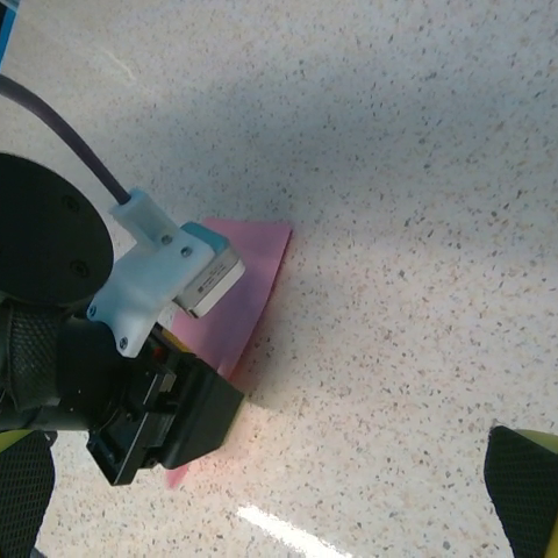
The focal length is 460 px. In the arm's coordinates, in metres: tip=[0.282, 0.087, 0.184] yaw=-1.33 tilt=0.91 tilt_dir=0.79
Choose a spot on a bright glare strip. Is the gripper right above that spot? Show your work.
Bright glare strip: at (301, 541)
Going straight down, the gripper lands at: (462, 428)
Error right in the image: about -0.099 m
Error up in the image: about -0.065 m
Image right, in the arm's axes = (cos(yaw), sin(yaw)) = (cos(-1.33), sin(-1.33)) = (0.238, -0.971)
Image up, in the arm's axes = (-sin(yaw), cos(yaw)) = (0.971, 0.238)
Move = error right * image right + error up * image up = -0.099 * (0.238, -0.971) + (-0.065) * (0.971, 0.238) = (-0.087, 0.081) m
Target = tip + move = (0.282, 0.087) + (-0.087, 0.081) = (0.195, 0.168) m
Distance to move = sqrt((-0.087)^2 + 0.081^2) = 0.119 m
Lined up (within 0.02 m)? 0.119 >= 0.02, so no
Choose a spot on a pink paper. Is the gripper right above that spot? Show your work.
Pink paper: at (219, 336)
Going straight down, the gripper lands at: (462, 428)
Error right in the image: about -0.163 m
Error up in the image: about 0.065 m
Image right, in the arm's axes = (cos(yaw), sin(yaw)) = (cos(-1.33), sin(-1.33)) = (0.238, -0.971)
Image up, in the arm's axes = (-sin(yaw), cos(yaw)) = (0.971, 0.238)
Move = error right * image right + error up * image up = -0.163 * (0.238, -0.971) + 0.065 * (0.971, 0.238) = (0.024, 0.174) m
Target = tip + move = (0.282, 0.087) + (0.024, 0.174) = (0.306, 0.261) m
Distance to move = sqrt(0.024^2 + 0.174^2) = 0.176 m
Lined up (within 0.02 m)? 0.176 >= 0.02, so no
